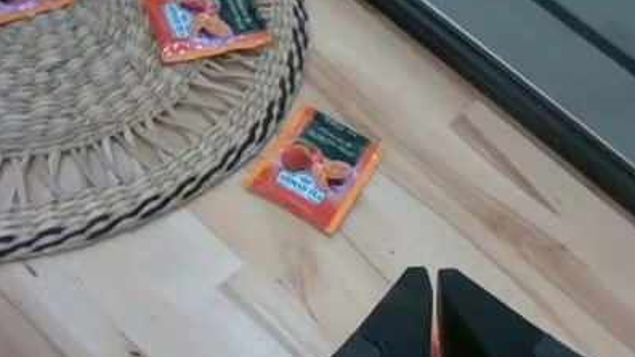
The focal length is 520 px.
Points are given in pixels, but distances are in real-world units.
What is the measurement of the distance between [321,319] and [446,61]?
0.229m

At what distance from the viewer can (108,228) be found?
31.0 cm

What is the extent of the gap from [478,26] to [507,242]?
1568 millimetres

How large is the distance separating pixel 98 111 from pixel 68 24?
0.245 feet

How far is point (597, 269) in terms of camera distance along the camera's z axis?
340 millimetres

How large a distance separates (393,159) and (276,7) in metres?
0.151

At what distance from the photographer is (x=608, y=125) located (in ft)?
5.251

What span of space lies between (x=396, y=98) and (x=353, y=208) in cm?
10.1

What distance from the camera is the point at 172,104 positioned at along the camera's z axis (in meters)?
0.354

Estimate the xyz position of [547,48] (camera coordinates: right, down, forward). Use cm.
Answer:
(79.7, -45.1, 173.7)

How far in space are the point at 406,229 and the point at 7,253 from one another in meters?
0.224

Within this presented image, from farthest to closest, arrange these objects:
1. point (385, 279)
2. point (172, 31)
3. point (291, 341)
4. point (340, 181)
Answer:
1. point (172, 31)
2. point (340, 181)
3. point (385, 279)
4. point (291, 341)

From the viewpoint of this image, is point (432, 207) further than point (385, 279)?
Yes

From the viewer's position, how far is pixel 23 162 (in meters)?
0.318

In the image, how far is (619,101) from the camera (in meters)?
1.662

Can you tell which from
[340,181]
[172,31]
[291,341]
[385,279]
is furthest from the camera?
[172,31]

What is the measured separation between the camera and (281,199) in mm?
332

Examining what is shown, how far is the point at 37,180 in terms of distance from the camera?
316 millimetres

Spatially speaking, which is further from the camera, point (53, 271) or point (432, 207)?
point (432, 207)

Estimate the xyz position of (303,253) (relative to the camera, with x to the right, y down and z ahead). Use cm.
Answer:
(-0.7, 4.6, 32.1)

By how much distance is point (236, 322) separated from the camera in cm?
29.6

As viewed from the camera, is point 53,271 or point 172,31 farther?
point 172,31

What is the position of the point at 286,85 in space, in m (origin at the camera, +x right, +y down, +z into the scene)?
(-0.020, -0.065, 0.375)
